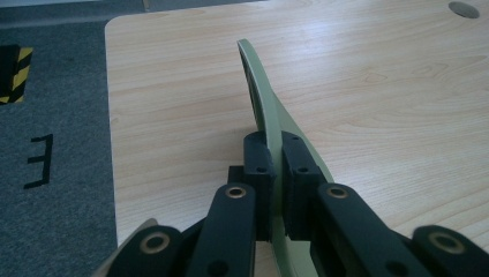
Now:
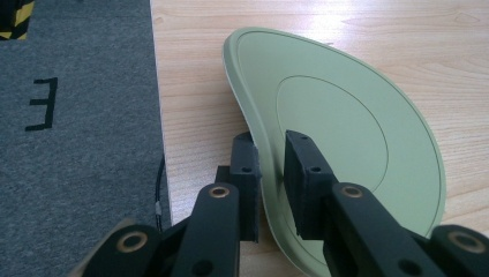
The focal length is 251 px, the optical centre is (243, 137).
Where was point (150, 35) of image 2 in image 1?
hidden
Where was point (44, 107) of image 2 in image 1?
[41, 164]
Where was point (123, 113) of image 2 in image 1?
hidden
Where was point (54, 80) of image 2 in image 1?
[50, 136]
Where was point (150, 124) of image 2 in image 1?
hidden
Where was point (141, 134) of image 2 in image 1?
hidden
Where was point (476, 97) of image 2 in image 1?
[379, 151]
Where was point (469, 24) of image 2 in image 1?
[378, 83]
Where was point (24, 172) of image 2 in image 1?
[24, 230]
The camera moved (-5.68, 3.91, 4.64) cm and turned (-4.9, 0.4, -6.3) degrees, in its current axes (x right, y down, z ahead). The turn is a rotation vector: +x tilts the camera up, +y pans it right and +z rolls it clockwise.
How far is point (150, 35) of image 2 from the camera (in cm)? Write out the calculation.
Match in image 1: hidden, so can't triangulate
Estimated depth ≈ 98.0 cm
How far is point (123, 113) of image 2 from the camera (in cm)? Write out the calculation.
Match in image 1: hidden, so can't triangulate
Estimated depth ≈ 81.3 cm
